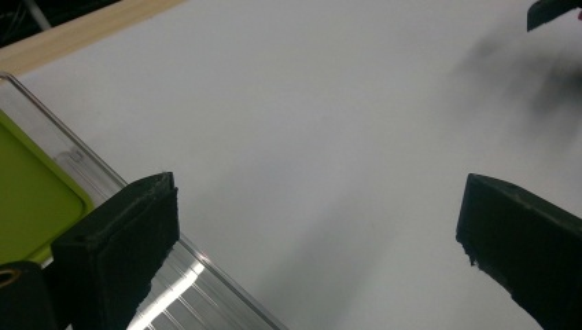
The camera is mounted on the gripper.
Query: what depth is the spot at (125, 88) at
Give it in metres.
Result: 0.274
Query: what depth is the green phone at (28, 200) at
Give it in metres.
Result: 0.176
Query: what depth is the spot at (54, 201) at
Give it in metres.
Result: 0.184
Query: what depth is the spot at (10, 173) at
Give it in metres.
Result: 0.169
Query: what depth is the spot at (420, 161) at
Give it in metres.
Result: 0.244
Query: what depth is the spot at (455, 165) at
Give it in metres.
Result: 0.243
